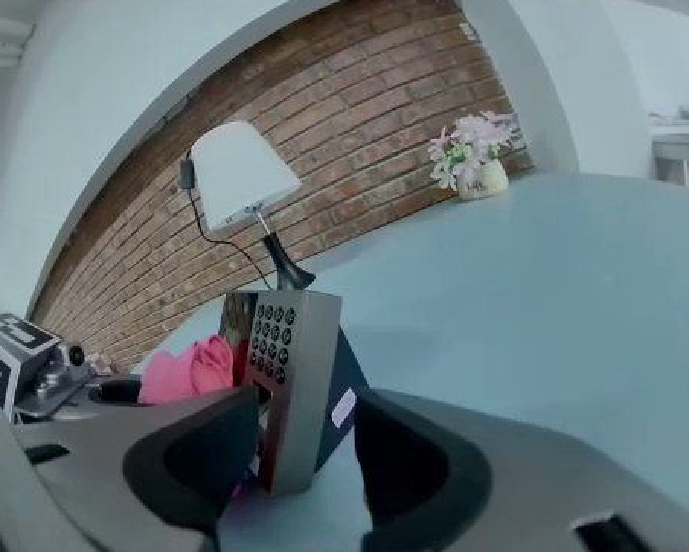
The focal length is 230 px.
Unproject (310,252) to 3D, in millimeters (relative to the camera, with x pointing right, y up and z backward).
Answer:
(-108, 75, -718)

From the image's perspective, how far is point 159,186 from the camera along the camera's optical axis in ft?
2.105

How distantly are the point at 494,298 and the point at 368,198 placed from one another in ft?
1.664

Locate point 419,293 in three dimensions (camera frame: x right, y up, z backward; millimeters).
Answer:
(93, -22, -281)

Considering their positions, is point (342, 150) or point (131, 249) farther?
point (131, 249)

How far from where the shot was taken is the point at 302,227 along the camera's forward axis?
27.15 inches

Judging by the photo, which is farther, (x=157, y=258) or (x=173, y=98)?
(x=157, y=258)

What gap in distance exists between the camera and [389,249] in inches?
18.46

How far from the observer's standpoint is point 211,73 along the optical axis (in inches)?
18.33

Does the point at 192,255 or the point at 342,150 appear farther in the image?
the point at 192,255

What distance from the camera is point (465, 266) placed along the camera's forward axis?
0.944 feet

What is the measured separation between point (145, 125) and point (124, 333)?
1119 millimetres

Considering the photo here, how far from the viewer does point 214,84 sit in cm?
51.6

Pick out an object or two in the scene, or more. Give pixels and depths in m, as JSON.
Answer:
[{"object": "cloth", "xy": [189, 372], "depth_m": 0.133}]

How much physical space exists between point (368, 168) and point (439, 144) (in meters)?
0.207

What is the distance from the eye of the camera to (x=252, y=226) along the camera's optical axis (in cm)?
69.2

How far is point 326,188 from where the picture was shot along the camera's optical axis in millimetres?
643

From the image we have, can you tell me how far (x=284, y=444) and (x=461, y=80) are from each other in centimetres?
83.8
